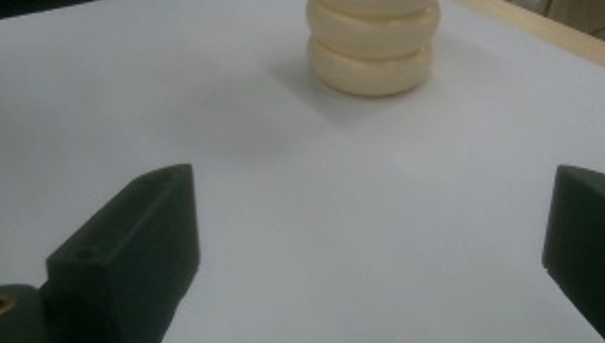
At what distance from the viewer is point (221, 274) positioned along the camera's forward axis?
0.245 meters

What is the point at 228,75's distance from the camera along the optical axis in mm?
388

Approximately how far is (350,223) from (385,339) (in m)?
0.071

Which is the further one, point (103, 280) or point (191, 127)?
point (191, 127)

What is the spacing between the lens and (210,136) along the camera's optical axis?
0.329 m

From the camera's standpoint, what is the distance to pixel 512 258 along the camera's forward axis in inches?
9.77

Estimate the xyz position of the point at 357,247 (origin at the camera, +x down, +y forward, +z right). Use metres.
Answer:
(0.041, 0.255, 0.030)

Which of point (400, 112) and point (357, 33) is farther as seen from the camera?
point (400, 112)

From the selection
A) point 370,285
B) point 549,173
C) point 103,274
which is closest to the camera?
point 103,274

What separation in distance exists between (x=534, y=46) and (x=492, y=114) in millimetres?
129

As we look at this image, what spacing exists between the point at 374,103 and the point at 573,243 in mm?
277

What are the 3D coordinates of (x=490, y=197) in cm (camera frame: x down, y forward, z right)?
(1.6, 28.1, 11.4)

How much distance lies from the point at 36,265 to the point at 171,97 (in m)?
0.159

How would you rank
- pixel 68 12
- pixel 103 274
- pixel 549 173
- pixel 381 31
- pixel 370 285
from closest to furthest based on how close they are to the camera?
pixel 103 274, pixel 370 285, pixel 549 173, pixel 381 31, pixel 68 12

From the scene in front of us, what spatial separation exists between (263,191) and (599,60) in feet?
1.214

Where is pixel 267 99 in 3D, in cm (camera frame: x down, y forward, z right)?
(-5.5, 36.1, -2.6)

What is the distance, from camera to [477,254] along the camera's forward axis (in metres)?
0.250

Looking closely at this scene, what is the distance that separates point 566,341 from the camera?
0.213m

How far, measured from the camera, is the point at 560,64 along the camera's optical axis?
0.400 m

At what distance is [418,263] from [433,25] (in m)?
0.180

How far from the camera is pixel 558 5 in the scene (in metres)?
1.558

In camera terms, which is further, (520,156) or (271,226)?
(520,156)

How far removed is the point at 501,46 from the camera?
42.3cm
